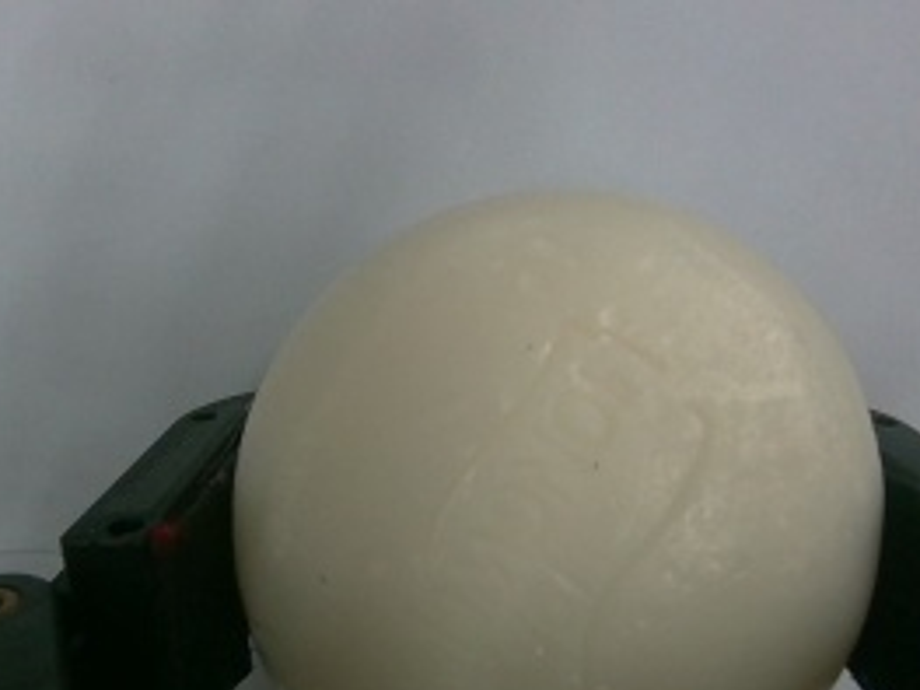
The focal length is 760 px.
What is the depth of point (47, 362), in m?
0.111
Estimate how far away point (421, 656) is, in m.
0.067
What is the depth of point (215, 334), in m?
0.111
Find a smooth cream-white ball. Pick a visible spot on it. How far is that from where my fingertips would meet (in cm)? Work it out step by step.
Where the fingertips would meet: at (526, 471), depth: about 11.4 cm
Smooth cream-white ball: at (561, 485), depth: about 6.5 cm
Forward = object depth - fingertip depth = 6.5 - 11.4 = -4.9 cm
Right of the fingertips: about -0.1 cm
Down from the fingertips: about -0.2 cm
Distance = sqrt(forward^2 + right^2 + down^2) = sqrt((-4.9)^2 + (-0.1)^2 + (-0.2)^2) = 4.9 cm
